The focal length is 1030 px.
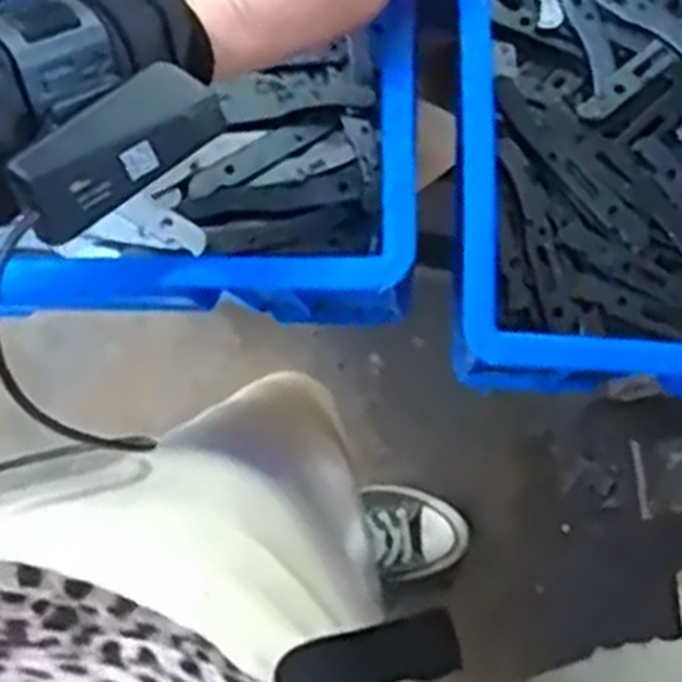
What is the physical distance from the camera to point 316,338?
126.7cm

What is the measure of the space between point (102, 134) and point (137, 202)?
0.724 ft

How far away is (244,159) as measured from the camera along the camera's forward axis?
577 mm

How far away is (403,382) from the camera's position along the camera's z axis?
121.3 cm

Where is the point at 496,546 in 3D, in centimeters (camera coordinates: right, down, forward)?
(17.8, 23.1, 120.3)

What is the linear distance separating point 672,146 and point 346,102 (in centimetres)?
18.7

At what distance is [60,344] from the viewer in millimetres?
1229

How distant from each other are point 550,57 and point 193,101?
296mm

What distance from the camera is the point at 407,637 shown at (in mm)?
395

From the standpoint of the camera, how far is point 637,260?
55.1cm

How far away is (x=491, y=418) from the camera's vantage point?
119.1cm

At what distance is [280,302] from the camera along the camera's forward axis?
0.571 m

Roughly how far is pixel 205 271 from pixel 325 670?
0.200m

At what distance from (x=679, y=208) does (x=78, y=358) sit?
85.4 centimetres

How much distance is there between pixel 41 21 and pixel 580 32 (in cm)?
32.7

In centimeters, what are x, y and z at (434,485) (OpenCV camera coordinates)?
(10.9, 16.5, 121.4)

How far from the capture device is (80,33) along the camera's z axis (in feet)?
1.169

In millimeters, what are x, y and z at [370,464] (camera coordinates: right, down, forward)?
(36, 144, 1243)
